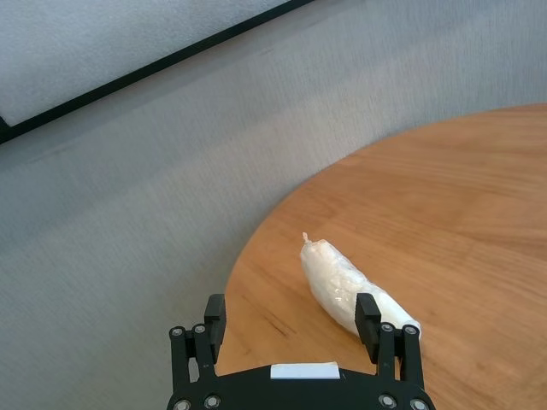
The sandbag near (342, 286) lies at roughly 28.4 centimeters from the camera.
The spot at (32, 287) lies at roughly 47.0 centimeters from the camera.
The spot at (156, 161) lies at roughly 46.6 centimeters from the camera.
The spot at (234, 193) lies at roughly 52.6 centimeters from the camera.
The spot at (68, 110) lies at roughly 38.5 centimeters from the camera.
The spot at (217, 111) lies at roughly 46.8 centimeters from the camera.
